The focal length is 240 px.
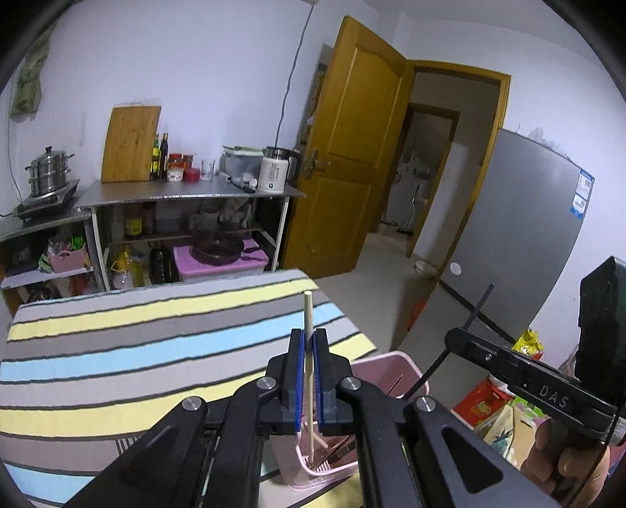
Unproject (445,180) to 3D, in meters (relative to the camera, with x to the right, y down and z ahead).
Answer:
(1.600, -1.092, 2.352)

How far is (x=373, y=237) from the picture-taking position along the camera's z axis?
3.27m

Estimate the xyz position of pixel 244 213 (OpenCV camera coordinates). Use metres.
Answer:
(-0.414, -0.376, 1.460)

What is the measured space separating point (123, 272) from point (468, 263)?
5.655 ft

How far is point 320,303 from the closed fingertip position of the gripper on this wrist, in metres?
0.41

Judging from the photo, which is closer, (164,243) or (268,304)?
(268,304)

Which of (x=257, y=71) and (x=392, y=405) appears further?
(x=257, y=71)

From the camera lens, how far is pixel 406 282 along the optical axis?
7.583 ft

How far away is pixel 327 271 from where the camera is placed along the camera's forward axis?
6.581 feet

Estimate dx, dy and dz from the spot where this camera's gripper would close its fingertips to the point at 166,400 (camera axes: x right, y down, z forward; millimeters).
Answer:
(-199, 142, 125)

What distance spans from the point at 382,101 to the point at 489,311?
1485 mm

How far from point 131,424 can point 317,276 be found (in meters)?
1.78

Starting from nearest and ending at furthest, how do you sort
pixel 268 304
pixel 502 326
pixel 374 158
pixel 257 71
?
pixel 268 304
pixel 502 326
pixel 257 71
pixel 374 158

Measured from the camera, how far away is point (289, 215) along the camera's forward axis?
150.7 centimetres

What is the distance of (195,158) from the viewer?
1.23 metres

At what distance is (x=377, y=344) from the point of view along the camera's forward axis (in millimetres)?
1471

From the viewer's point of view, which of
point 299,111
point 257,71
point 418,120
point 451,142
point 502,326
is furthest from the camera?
point 418,120

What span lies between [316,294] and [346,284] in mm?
1480

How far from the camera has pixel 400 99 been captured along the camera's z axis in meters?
1.39

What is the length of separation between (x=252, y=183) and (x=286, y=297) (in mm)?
901

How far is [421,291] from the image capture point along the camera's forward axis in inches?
87.94

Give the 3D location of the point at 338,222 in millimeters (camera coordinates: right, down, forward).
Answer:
(215, -379, 1758)

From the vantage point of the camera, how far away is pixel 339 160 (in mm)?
1432

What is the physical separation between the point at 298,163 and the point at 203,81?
808 mm

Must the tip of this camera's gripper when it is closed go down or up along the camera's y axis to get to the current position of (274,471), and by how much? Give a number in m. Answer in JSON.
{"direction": "down", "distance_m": 0.209}

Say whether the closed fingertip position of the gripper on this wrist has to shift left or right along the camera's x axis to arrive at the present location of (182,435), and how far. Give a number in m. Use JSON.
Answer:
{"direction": "left", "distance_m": 0.035}
